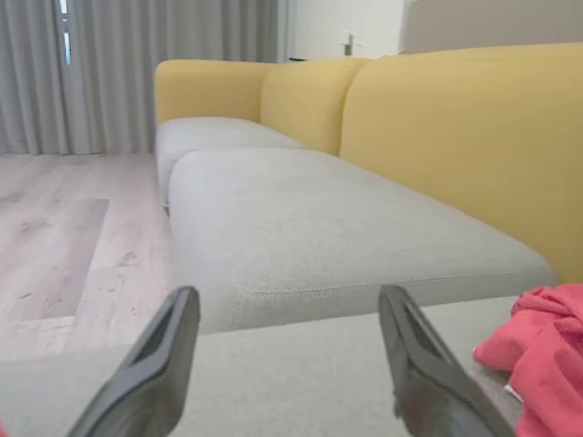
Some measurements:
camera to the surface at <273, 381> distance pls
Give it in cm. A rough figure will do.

32

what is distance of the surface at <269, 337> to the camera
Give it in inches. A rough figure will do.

15

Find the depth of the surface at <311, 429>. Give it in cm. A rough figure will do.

27

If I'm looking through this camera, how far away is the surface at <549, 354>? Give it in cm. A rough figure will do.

26

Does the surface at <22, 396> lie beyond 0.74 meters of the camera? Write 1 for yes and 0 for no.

0

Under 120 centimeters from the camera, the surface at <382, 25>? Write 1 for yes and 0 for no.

0

